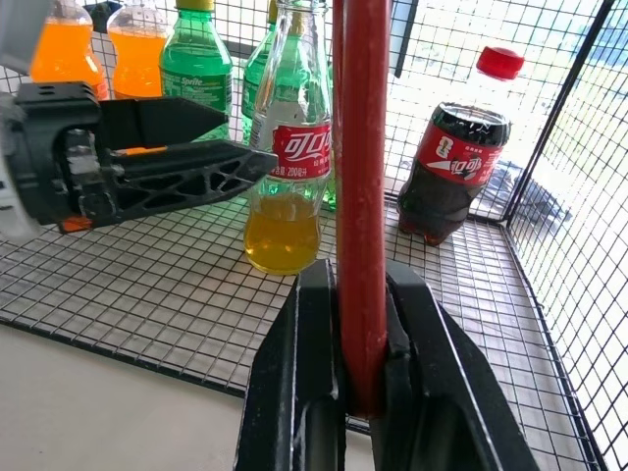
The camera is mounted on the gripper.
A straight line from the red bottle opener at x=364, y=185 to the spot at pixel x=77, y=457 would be 18.0 centimetres long.
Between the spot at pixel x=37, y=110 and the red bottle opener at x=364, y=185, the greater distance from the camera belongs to the spot at pixel x=37, y=110.
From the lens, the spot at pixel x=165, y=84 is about 31.0 centimetres away.
